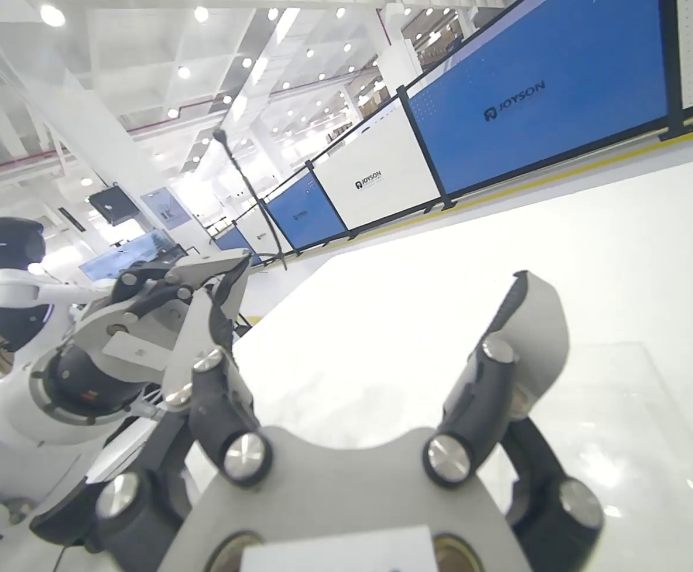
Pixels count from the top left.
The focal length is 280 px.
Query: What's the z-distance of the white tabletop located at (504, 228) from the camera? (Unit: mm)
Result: The camera is 412 millimetres from the white tabletop located at (504, 228).
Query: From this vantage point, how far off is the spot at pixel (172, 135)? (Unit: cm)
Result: The spot at pixel (172, 135) sits about 600.4 centimetres away.
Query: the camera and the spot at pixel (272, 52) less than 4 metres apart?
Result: No
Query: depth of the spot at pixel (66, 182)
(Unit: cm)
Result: About 534.9 centimetres from the camera.
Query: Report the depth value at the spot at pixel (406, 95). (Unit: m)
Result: Roughly 1.923 metres from the viewpoint.
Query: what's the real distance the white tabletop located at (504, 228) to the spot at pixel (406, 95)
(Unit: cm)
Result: I'd say 204.0 centimetres.
